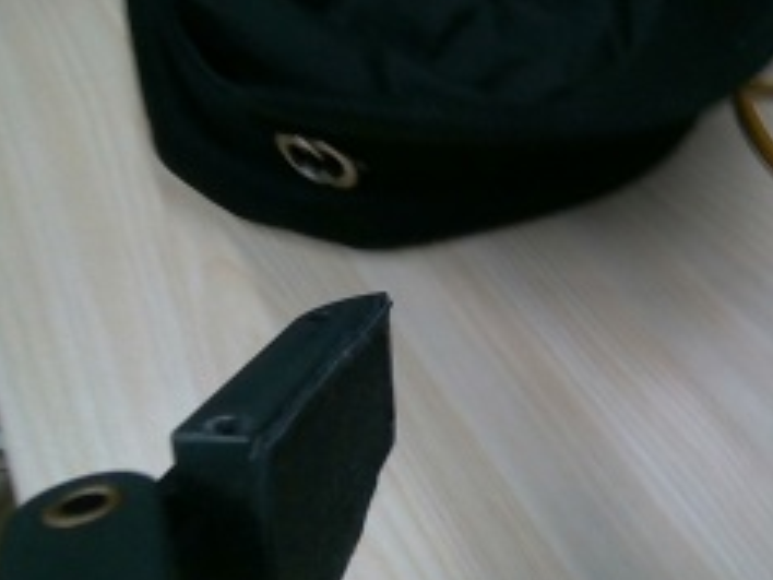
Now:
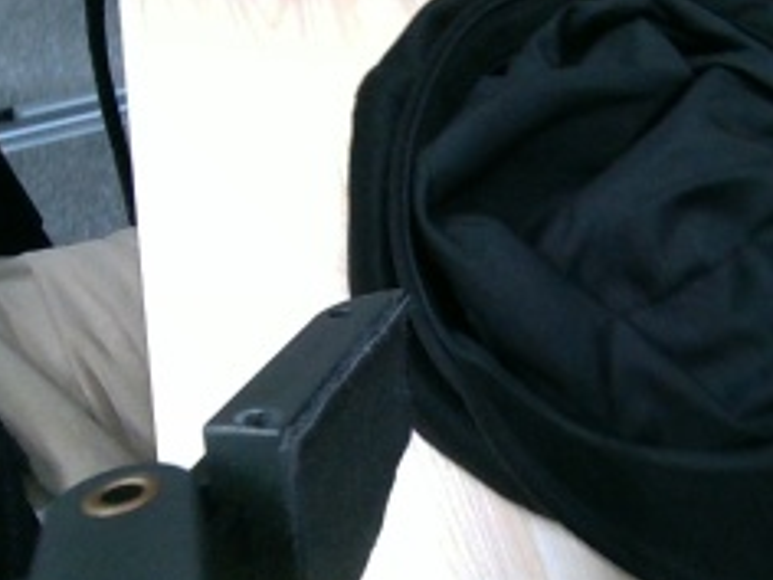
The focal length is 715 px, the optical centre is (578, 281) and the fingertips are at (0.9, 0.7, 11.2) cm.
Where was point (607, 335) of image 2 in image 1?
[381, 61]
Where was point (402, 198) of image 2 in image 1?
out of view
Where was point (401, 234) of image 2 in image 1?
[167, 13]
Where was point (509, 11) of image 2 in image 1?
out of view
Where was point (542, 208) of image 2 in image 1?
out of view
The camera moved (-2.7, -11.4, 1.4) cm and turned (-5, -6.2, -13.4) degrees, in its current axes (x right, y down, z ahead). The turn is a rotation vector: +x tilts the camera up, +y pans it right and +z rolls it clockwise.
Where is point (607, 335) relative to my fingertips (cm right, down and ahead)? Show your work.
In image 1: (381, 61)
Lens distortion: small
Corrected for the turn = (381, 61) rotated by (5, 6.2, 13.4) degrees = (520, -35)
Shift in y = -35 − 335 = -370 px
Pixels from centre = -35 − 281 = -316 px
Depth = (focal length × move down − pixels from centre × move ahead) ÷ shift = (715 × (-11.4) − (-316) × 1.4) ÷ (-370) = (-8151 − (-442.4)) ÷ (-370) = -7708.6 ÷ (-370) = 20.8 cm
Right of the camera = (x − centre x) × depth ÷ focal length = (607 − 578) × 20.8 ÷ 715 = 0.8 cm
Down from the camera = (y − centre y) × depth ÷ focal length = (335 − 281) × 20.8 ÷ 715 = 1.6 cm
From the fingertips = (right, down, depth) − fingertips = (0.8, 1.6, 20.8) − (0.9, 0.7, 11.2) = (-0.1, 0.9, 9.6) cm
Between the fingers? no
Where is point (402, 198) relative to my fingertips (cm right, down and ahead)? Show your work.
In image 1: out of view, so can't triangulate
Depth ≈ 21.4 cm
Right of the camera = (x − centre x) × depth ÷ focal length = (402 − 578) × 21.4 ÷ 715 = -5.3 cm
Down from the camera = (y − centre y) × depth ÷ focal length = (198 − 281) × 21.4 ÷ 715 = -2.5 cm
From the fingertips = (right, down, depth) − fingertips = (-5.3, -2.5, 21.4) − (0.9, 0.7, 11.2) = (-6.2, -3.2, 10.2) cm
Between the fingers? no
